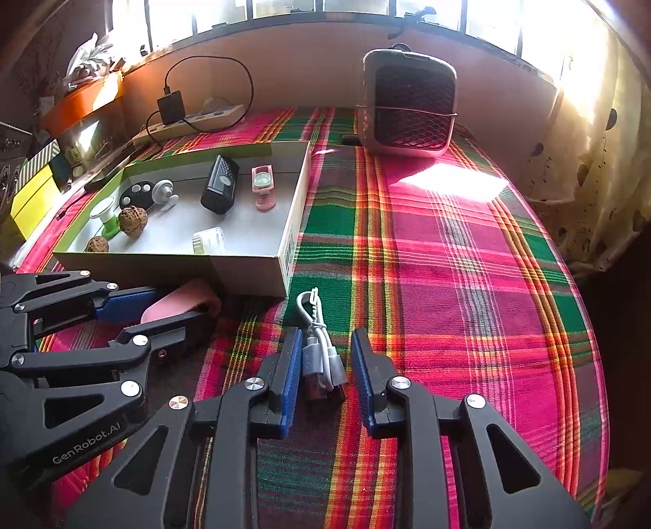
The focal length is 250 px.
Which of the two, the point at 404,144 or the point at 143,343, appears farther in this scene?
the point at 404,144

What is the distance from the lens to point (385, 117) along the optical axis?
0.226 m

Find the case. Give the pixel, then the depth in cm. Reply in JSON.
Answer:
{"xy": [183, 299], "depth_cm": 12.1}

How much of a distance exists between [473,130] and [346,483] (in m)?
0.600

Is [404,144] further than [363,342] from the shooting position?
Yes

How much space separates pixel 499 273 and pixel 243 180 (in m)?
0.244

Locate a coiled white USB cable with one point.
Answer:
(320, 346)

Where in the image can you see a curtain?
[590, 171]

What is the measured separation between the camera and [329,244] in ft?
0.573

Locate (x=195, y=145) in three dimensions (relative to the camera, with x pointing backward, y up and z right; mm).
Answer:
(-316, 197, -200)

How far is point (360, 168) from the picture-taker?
9.76 inches

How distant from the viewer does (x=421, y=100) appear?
0.677 feet

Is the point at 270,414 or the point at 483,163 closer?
the point at 270,414

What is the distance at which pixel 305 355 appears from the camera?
0.363ft

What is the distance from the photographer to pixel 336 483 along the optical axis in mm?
83

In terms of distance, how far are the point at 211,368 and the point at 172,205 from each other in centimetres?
17.1

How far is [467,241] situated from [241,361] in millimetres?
186

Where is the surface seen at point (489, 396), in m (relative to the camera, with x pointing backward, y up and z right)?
(-0.103, -0.068, 0.091)

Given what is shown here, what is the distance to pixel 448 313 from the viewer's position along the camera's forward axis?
0.454 ft

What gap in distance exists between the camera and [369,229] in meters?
0.185
